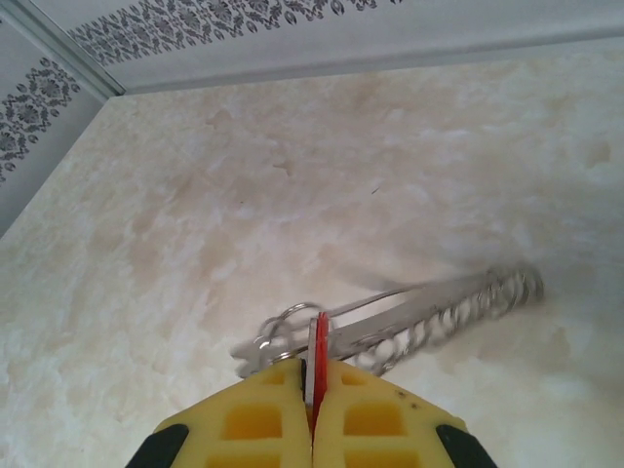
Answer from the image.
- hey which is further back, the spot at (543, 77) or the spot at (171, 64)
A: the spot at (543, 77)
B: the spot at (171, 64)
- B
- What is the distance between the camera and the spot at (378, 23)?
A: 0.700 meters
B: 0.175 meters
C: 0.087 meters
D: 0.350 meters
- D
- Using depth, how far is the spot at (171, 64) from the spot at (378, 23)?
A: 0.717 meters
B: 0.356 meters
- B
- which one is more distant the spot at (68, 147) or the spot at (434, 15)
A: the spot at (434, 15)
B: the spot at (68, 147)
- B
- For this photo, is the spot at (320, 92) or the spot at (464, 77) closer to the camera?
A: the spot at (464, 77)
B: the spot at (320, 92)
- A
